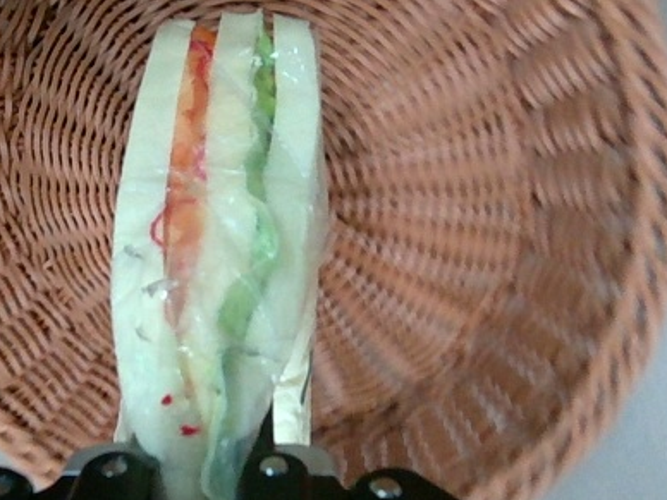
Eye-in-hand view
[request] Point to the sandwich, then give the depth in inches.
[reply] (217, 262), 5.3 in
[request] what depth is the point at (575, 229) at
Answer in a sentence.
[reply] The range from the camera to the point at (575, 229) is 9.5 in.
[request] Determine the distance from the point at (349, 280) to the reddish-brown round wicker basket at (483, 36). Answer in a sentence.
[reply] The straight-line distance between the point at (349, 280) and the reddish-brown round wicker basket at (483, 36) is 4.2 in.
